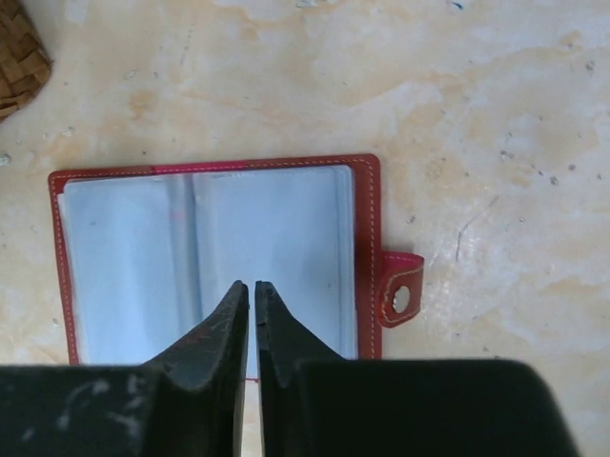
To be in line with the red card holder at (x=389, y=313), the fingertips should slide 4.8 centimeters right.
